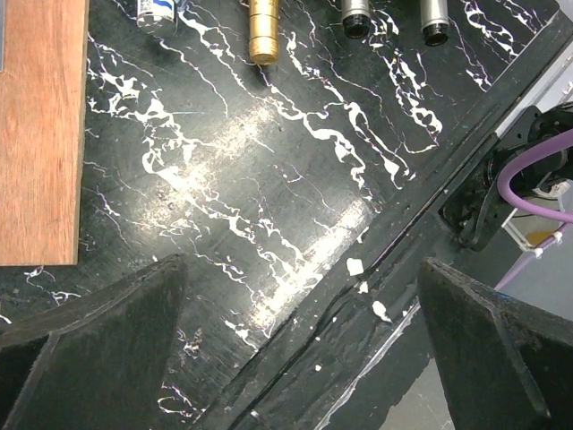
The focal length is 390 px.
How far laterally do the gripper fingers have to travel to be aligned with the wooden board located at <9, 114>, in centimeters? 26.2 cm to the left
How much reach is still needed along the approach axis to get level with the wooden board located at <9, 114>, in centimeters? Roughly 20.6 cm
